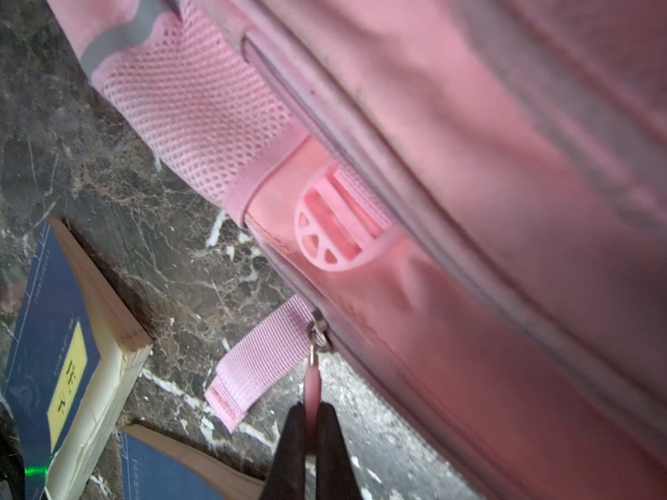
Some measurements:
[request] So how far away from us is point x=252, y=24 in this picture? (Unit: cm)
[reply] 9.4 cm
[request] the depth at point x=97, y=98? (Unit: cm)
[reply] 17.5 cm
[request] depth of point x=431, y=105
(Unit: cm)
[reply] 8.3 cm
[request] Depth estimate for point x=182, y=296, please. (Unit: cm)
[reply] 15.8 cm
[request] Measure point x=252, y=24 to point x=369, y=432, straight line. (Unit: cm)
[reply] 15.4 cm
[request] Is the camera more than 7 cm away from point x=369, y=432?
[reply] yes
